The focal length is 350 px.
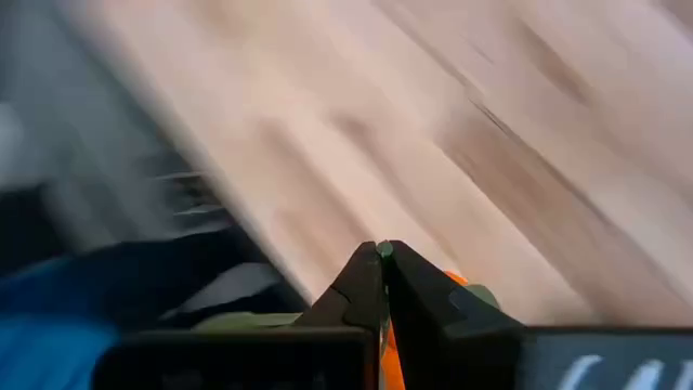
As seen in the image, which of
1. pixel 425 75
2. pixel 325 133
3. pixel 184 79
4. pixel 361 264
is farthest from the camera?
pixel 184 79

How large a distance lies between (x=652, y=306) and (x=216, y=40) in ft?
1.312

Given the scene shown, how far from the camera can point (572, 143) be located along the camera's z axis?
0.215 m

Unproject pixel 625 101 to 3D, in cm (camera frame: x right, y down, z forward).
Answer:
(15.8, -5.4, 20.1)

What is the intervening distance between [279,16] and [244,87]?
2.79 inches

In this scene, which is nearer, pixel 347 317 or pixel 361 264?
pixel 347 317

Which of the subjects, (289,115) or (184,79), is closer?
(289,115)

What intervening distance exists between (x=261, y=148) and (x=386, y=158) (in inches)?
4.94

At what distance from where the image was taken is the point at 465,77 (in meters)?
0.237

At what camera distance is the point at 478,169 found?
9.58 inches

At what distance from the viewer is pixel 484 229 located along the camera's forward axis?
0.814ft

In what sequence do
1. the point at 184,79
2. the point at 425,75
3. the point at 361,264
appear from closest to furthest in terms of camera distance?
the point at 361,264 → the point at 425,75 → the point at 184,79

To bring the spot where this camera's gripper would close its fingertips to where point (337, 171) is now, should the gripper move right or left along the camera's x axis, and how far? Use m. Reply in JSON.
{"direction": "left", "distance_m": 0.024}

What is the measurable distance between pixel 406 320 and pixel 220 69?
330 mm

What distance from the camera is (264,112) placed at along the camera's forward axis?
1.051 ft

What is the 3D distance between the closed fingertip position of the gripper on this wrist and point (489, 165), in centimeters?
16.0

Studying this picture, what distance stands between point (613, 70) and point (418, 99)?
0.116 m

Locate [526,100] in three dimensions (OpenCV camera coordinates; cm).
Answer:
(11.1, -6.1, 22.3)

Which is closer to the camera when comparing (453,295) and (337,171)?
(453,295)

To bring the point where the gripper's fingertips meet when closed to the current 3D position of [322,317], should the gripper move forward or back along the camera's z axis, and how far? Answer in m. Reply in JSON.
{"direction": "back", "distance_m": 0.048}

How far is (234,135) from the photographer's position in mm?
342

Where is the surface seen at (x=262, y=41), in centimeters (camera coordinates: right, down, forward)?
(-8.0, -13.6, 30.9)

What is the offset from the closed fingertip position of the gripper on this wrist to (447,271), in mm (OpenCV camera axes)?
(61, 40, 157)

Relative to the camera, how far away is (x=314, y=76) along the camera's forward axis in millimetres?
291

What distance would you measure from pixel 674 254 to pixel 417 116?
0.579 feet

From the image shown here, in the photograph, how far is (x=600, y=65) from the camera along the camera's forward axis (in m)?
0.203

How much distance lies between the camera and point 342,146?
28.9cm
